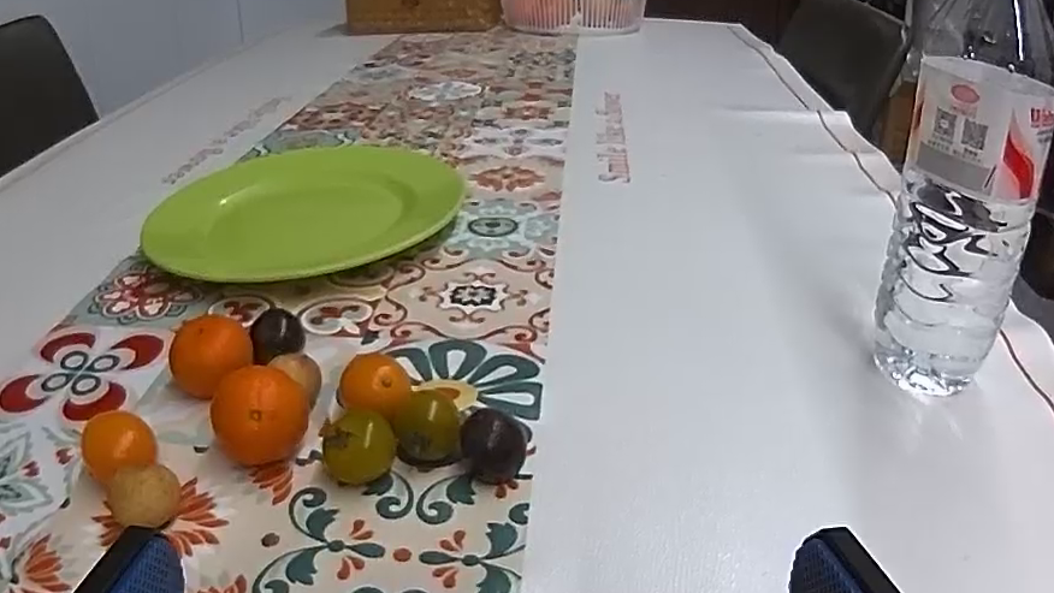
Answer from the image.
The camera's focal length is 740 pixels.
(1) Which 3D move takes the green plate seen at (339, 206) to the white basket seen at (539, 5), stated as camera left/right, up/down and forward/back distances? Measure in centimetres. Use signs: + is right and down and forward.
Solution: 18.8, -41.9, 61.3
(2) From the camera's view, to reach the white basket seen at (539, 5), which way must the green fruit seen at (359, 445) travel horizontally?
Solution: right
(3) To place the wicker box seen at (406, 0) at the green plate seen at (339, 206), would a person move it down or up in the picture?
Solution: down
